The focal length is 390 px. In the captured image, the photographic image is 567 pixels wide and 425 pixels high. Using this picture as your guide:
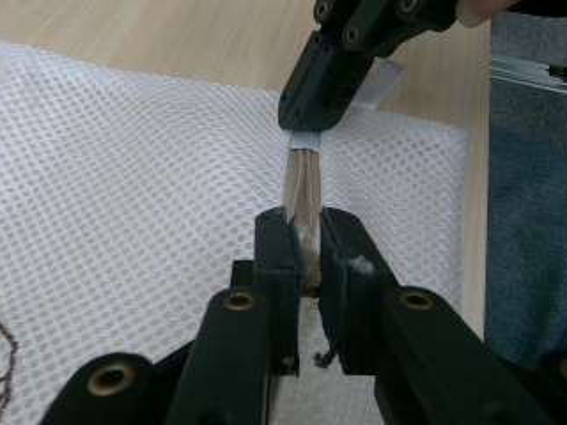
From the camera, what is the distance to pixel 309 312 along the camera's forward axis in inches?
4.85

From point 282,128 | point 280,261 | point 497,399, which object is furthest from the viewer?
point 282,128

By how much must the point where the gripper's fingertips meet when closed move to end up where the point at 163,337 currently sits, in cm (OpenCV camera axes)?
(-5.0, 3.8, 2.4)

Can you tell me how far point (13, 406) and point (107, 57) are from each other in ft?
0.539

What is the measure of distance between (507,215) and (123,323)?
0.657 feet

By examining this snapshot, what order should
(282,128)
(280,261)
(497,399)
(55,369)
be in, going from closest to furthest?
(497,399) → (280,261) → (55,369) → (282,128)

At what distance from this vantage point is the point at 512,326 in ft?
0.687

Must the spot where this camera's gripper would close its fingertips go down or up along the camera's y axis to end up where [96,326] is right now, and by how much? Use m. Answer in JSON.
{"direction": "down", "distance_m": 0.034}

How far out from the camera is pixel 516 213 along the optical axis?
21.2 cm

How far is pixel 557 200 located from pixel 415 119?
10.2cm

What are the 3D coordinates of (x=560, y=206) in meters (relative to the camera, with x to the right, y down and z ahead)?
(0.145, -0.003, 0.204)

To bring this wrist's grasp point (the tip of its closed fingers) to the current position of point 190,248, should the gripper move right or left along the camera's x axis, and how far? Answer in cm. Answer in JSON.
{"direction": "left", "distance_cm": 4.4}

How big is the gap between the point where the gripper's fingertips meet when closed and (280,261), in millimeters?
35

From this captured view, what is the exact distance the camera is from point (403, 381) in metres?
0.065

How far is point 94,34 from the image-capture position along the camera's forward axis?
0.677 ft

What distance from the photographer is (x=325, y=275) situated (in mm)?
88

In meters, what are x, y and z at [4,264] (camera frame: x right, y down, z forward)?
(-0.107, 0.020, 0.144)

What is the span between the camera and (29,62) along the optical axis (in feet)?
0.629

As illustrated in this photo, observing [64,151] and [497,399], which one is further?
[64,151]

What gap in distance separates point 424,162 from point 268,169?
6.5cm

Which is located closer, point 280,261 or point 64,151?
point 280,261

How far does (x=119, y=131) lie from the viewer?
0.176 meters

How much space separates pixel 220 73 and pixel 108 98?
0.057m

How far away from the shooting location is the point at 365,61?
14.7 centimetres

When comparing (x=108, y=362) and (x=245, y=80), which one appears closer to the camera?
(x=108, y=362)

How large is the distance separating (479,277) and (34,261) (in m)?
0.172

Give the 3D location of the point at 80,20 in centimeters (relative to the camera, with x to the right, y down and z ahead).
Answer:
(-11.4, -10.8, 21.1)
